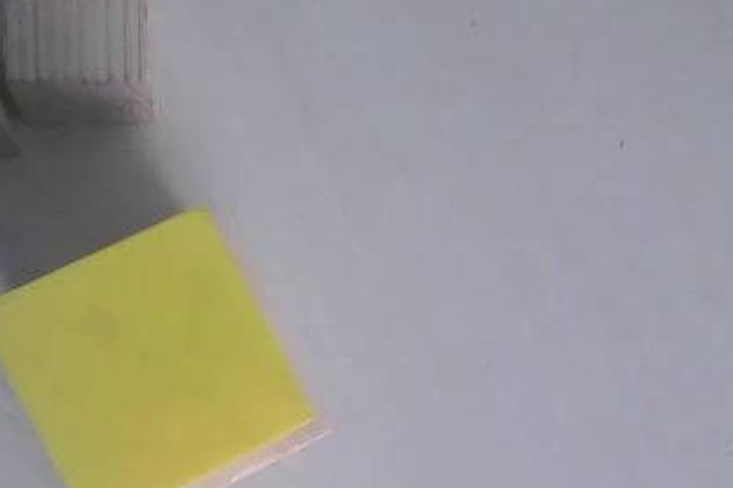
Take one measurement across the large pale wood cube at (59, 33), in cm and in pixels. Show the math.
Real size ≈ 4.7 cm
Endpoints: (5, 35), (145, 32)
Size in pixels = √((145 − 5)² + (35 − 32)²) = 140 px
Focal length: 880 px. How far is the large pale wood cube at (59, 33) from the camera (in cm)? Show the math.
Depth = focal length × real size ÷ size in pixels = 880 × 4.7 ÷ 140 = 29.5 cm
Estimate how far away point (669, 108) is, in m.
0.389
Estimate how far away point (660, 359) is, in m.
0.376
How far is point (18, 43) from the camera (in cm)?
30.6
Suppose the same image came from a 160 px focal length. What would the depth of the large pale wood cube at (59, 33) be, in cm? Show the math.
Depth = focal length × real size ÷ size in pixels = 160 × 4.7 ÷ 140 = 5.4 cm
